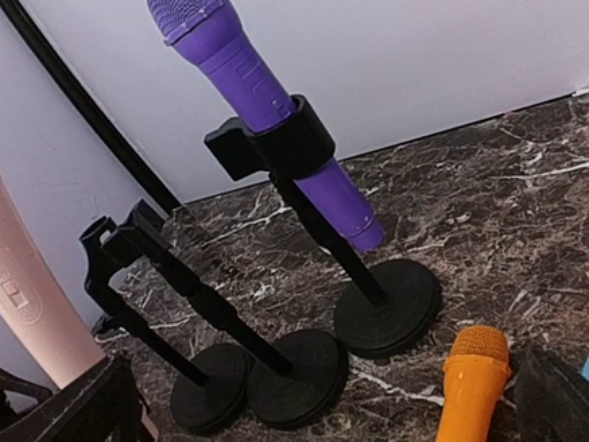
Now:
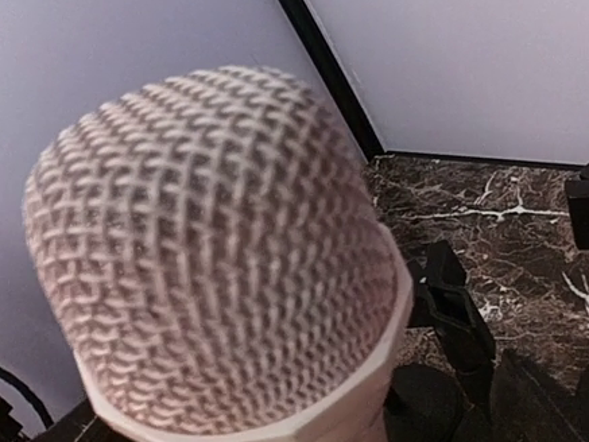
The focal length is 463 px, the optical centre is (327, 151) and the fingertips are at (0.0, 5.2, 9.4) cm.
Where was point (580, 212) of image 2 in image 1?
[221, 153]
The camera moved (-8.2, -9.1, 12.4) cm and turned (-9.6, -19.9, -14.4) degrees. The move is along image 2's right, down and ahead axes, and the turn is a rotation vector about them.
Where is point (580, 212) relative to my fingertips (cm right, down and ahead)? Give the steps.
Match in image 1: (221, 153)
Lens distortion: too large to triangulate
Depth ≈ 20.9 cm
Right of the camera ≈ 12.8 cm
Down from the camera ≈ 3.1 cm
From the fingertips = (right, down, depth) - fingertips = (12.8, 3.1, 20.9) - (0.0, 5.2, 9.4) = (12.8, -2.1, 11.5) cm
Between the fingers? no
